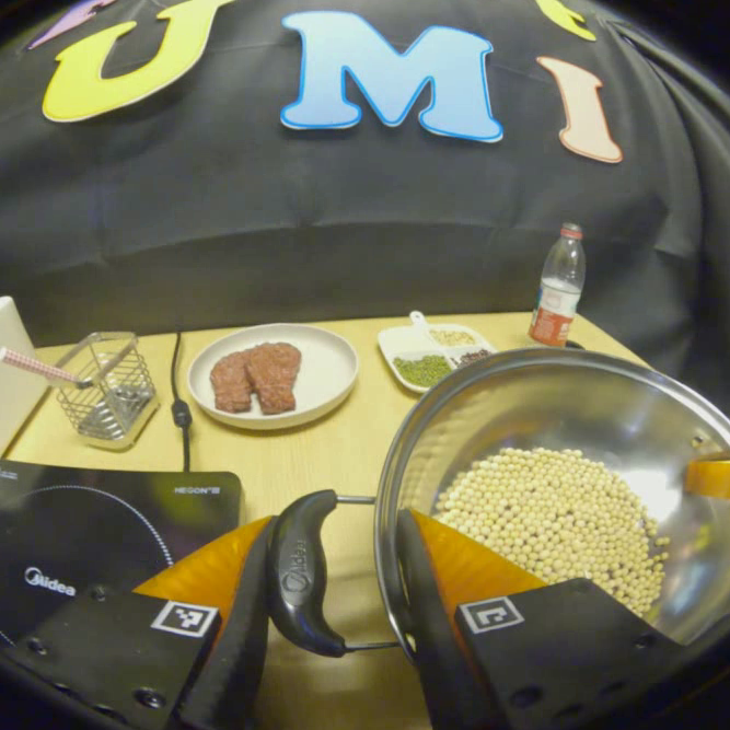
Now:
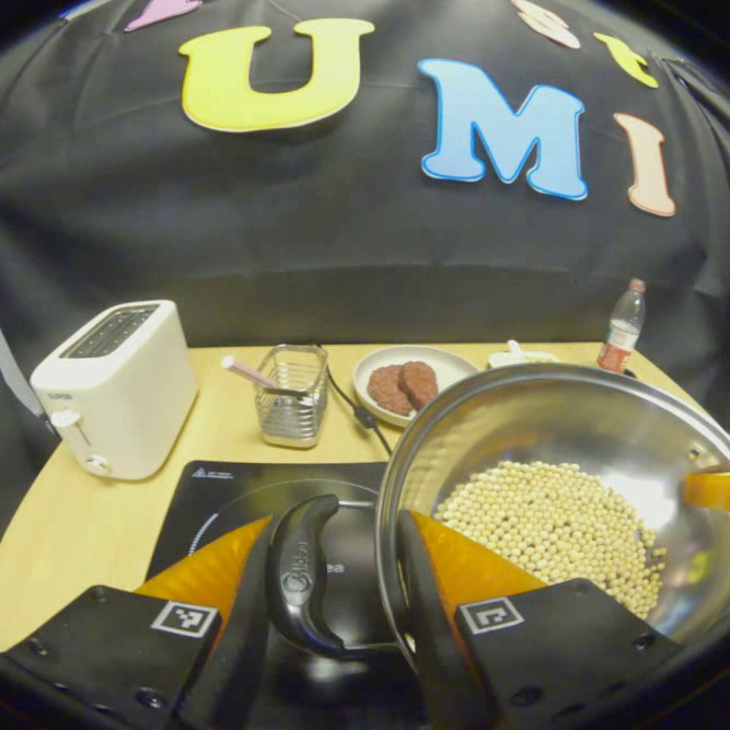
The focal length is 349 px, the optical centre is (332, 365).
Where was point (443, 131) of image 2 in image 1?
[307, 79]
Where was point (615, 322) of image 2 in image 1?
[547, 280]
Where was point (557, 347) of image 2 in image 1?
[481, 319]
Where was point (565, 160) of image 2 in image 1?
[470, 100]
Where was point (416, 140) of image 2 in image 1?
[277, 95]
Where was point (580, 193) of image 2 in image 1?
[493, 134]
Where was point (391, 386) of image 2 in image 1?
[236, 374]
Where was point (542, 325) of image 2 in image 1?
[461, 294]
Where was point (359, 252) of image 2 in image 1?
[209, 221]
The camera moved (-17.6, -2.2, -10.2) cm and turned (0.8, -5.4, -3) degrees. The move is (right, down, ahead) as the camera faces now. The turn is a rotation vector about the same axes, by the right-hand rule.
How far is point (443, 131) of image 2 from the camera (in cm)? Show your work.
In image 1: (307, 79)
Lens distortion: too large to triangulate
Depth by eye ≈ 45.8 cm
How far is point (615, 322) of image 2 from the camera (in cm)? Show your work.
In image 1: (547, 280)
Lens distortion: too large to triangulate
Depth by eye ≈ 50.1 cm
